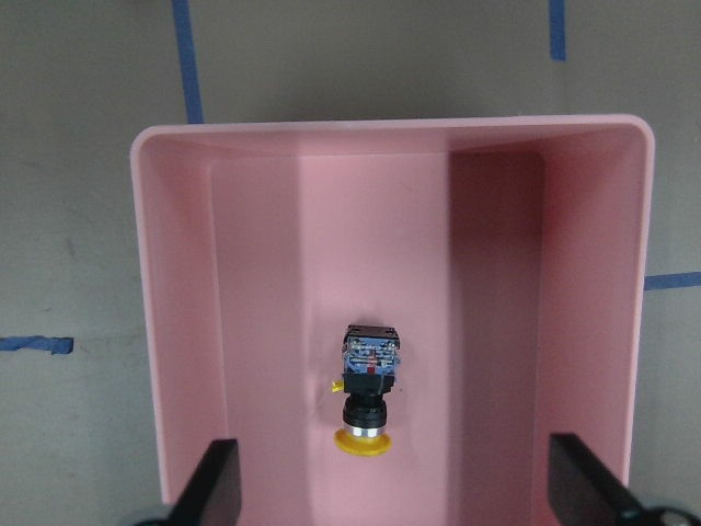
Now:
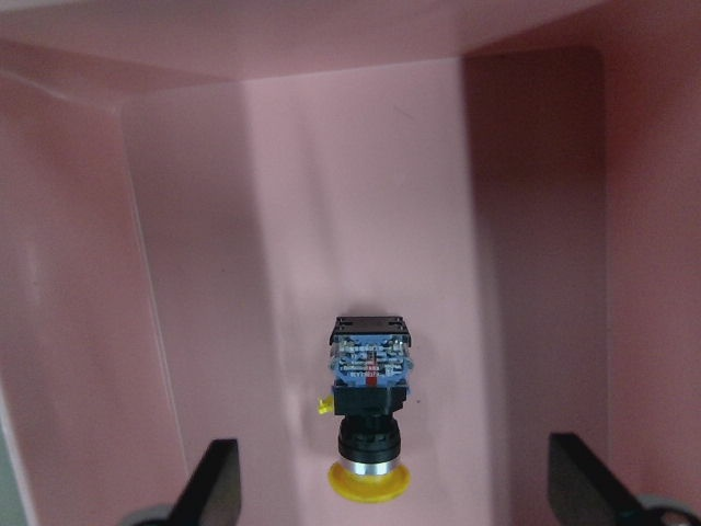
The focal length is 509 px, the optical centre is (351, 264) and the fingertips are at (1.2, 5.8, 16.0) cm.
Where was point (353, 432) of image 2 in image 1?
[355, 406]
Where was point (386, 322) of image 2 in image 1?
[383, 330]
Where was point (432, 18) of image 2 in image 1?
[431, 130]
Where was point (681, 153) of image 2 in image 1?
[595, 229]
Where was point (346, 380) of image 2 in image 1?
[353, 368]
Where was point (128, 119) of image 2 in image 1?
[215, 175]
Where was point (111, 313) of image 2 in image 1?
[199, 311]
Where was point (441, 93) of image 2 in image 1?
[434, 175]
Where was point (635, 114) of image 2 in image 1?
[564, 200]
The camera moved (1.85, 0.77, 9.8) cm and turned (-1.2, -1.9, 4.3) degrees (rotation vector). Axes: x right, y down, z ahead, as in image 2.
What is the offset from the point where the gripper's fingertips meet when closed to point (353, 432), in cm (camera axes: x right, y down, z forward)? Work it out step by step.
Match in image 1: (355, 406)
Lens distortion: small
Without the rotation = (355, 406) rotated by (1.2, 1.9, -4.3) degrees = (382, 393)
Parallax in y = 393 - 432 = -39 px
Pixels from centre = 393 - 264 = 129 px
Depth = (focal length * move down - pixels from centre * move ahead) / parallax = (509 * 0.77 - 129 * 9.8) / (-39) = (391.93 - 1264.2) / (-39) = -872.27 / (-39) = 22.4 cm
Right of the camera = (x - centre x) * depth / focal length = (353 - 351) * 22.4 / 509 = 0.1 cm
Down from the camera = (y - centre y) * depth / focal length = (432 - 264) * 22.4 / 509 = 7.4 cm
From the fingertips = (right, down, depth) - fingertips = (0.1, 7.4, 22.4) - (1.2, 5.8, 16.0) = (-1.1, 1.6, 6.4) cm
Between the fingers? no
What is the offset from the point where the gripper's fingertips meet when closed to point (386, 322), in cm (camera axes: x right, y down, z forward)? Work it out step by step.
Match in image 1: (383, 330)
Lens distortion: small
Without the rotation = (383, 330) rotated by (1.2, 1.9, -4.3) degrees = (404, 316)
Parallax in x = 404 - 386 = 18 px
Pixels from centre = 404 - 351 = 53 px
Depth = (focal length * move right - pixels from centre * move ahead) / parallax = (509 * 1.85 - 53 * 9.8) / 18 = (941.65 - 519.4) / 18 = 422.25 / 18 = 23.5 cm
Right of the camera = (x - centre x) * depth / focal length = (386 - 351) * 23.5 / 509 = 1.6 cm
Down from the camera = (y - centre y) * depth / focal length = (322 - 264) * 23.5 / 509 = 2.7 cm
From the fingertips = (right, down, depth) - fingertips = (1.6, 2.7, 23.5) - (1.2, 5.8, 16.0) = (0.4, -3.1, 7.5) cm
Between the fingers? no
